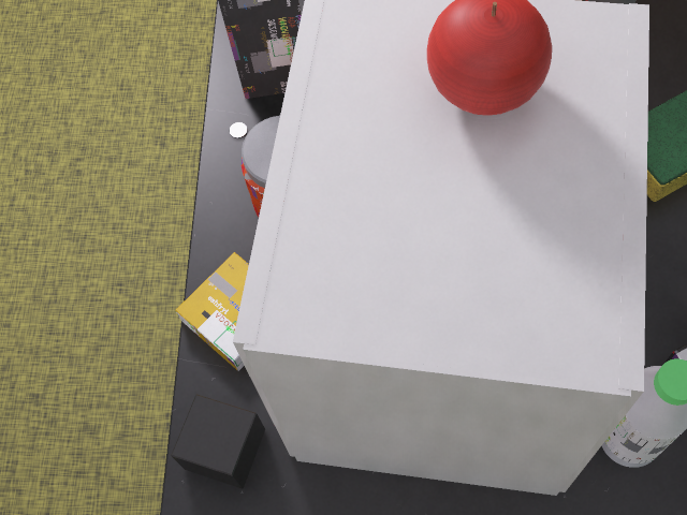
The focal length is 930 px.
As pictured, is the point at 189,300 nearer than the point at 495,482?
No

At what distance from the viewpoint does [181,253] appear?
1.59 meters

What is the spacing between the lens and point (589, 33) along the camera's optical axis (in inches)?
24.34

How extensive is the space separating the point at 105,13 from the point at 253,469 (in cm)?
127.9

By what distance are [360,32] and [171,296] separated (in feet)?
3.26

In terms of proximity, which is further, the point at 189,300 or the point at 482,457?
the point at 189,300

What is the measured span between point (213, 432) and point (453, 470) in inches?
7.79

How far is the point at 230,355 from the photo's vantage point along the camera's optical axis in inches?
32.08

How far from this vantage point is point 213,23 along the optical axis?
1.79 meters

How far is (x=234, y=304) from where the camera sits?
835mm

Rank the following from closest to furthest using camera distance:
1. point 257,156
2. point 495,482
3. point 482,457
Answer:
point 482,457
point 495,482
point 257,156

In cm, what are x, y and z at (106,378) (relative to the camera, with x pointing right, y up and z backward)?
(-38.2, -19.5, -149.9)

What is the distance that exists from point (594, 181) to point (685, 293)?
323 millimetres

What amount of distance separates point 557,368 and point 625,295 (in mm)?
61

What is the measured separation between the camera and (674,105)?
0.88 metres

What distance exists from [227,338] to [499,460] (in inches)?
10.56

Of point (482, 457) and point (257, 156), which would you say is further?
point (257, 156)

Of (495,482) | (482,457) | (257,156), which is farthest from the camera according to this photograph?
(257,156)

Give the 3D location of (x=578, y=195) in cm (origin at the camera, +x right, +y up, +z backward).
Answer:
(14.4, 3.8, -56.7)

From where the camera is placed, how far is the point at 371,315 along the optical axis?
0.54m

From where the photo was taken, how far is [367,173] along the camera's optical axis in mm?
583

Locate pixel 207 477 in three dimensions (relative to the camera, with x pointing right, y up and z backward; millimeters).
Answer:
(-117, -190, -798)

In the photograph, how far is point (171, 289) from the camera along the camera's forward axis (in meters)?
1.56
